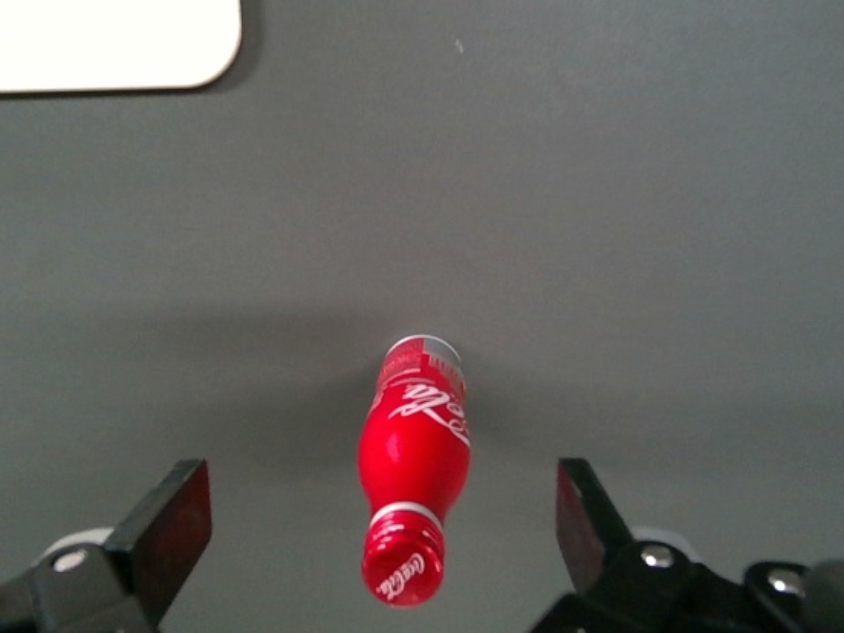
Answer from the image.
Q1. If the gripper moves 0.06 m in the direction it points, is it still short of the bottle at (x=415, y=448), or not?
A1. yes

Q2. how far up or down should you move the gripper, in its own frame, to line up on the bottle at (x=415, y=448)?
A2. 0.033 m down

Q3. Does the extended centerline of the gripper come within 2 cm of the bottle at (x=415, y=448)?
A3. no

